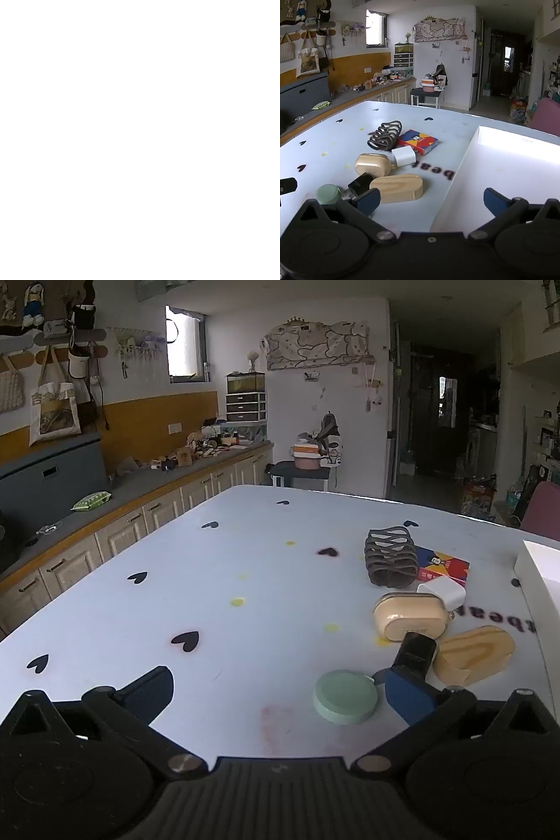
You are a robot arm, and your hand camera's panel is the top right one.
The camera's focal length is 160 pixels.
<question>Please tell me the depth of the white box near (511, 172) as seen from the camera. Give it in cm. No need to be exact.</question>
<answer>29</answer>
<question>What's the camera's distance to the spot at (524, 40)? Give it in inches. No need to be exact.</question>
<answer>111</answer>
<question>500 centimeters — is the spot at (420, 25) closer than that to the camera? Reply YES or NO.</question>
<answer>YES</answer>
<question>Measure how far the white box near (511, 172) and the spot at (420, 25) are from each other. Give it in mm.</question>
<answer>2951</answer>
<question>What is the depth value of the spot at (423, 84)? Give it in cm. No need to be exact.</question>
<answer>210</answer>
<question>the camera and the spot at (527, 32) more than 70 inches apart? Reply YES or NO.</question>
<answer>YES</answer>
